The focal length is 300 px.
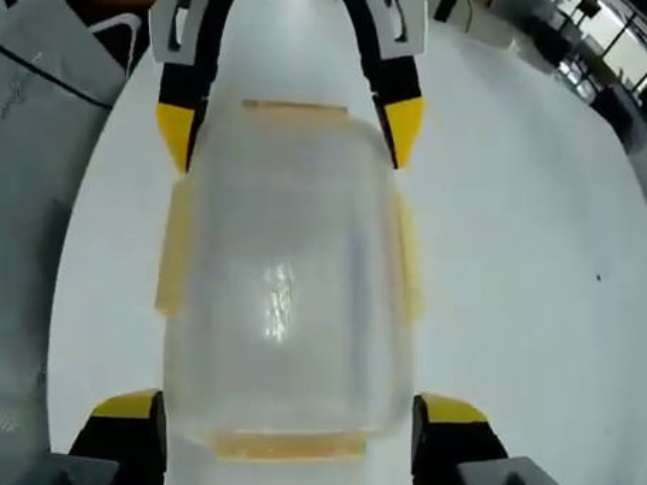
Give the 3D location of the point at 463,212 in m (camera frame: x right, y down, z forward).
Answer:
(0.127, -0.029, 0.252)

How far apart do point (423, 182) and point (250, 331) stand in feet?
0.62

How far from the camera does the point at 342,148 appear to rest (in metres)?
0.22

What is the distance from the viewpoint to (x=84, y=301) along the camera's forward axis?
6.41 inches

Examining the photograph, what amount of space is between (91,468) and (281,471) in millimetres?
148

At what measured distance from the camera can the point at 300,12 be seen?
349 millimetres

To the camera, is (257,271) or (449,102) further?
(449,102)

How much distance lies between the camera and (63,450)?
115 millimetres

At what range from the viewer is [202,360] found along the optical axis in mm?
155

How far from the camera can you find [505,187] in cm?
27.9

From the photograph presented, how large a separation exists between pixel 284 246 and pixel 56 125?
0.26 meters

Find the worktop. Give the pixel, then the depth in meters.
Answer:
(528, 247), 0.257 meters

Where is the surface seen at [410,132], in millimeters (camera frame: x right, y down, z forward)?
(45, -56, 142)

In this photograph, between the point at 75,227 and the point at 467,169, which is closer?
the point at 75,227

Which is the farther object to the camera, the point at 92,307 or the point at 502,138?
the point at 502,138

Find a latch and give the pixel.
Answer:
(291, 446)

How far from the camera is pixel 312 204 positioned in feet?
0.66

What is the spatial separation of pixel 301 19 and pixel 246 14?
0.256 ft

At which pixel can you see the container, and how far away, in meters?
(284, 305), 0.176 meters

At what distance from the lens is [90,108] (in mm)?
217
